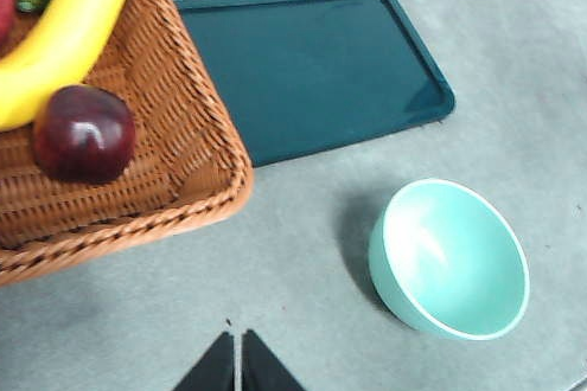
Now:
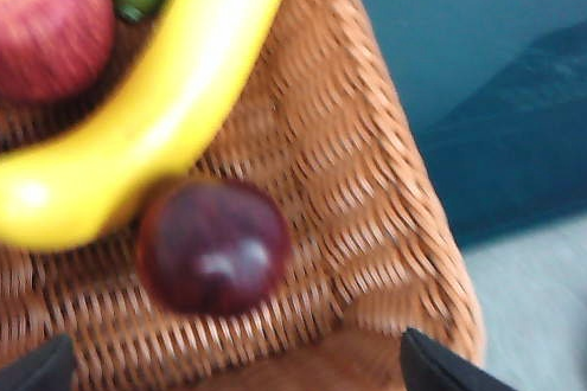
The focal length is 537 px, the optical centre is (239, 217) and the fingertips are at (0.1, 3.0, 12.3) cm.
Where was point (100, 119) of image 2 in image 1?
[9, 57]
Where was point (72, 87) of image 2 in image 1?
out of view
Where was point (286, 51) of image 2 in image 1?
[130, 36]
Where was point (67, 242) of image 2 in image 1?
out of view
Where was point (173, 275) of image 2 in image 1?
[60, 134]
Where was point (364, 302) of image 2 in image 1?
[188, 179]
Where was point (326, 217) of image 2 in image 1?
[162, 134]
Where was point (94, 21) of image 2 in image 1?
out of view
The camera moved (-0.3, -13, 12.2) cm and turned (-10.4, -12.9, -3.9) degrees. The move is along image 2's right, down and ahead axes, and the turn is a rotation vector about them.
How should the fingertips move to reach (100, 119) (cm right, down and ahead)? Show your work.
In image 1: (9, 57)
Lens distortion: small
Without the rotation = (9, 57) rotated by (10.4, 12.9, 3.9) degrees = (145, -53)
Shift in y = -53 - 119 = -172 px
Pixels from centre = -53 - 217 = -270 px
Depth = (focal length × move down - pixels from centre × move ahead) / shift = (537 × (-13) - (-270) × 12.2) / (-172) = (-6981 - (-3294)) / (-172) = -3687 / (-172) = 21.4 cm
Right of the camera = (x - centre x) × depth / focal length = (100 - 239) × 21.4 / 537 = -5.5 cm
Down from the camera = (y - centre y) × depth / focal length = (119 - 217) × 21.4 / 537 = -3.9 cm
Offset = (right, down, depth) - fingertips = (-5.5, -3.9, 21.4) - (0.1, 3.0, 12.3) = (-5.6, -6.9, 9.1) cm
If I closed now, would that point be between the fingertips? no
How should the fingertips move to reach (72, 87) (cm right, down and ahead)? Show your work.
In image 1: out of view, so can't triangulate
Depth by eye ≈ 22.0 cm
Right of the camera = (x - centre x) × depth / focal length = (72 - 239) × 22.0 / 537 = -6.8 cm
Down from the camera = (y - centre y) × depth / focal length = (87 - 217) × 22.0 / 537 = -5.3 cm
Offset = (right, down, depth) - fingertips = (-6.8, -5.3, 22.0) - (0.1, 3.0, 12.3) = (-6.9, -8.3, 9.7) cm
If I closed now, would that point be between the fingertips? no
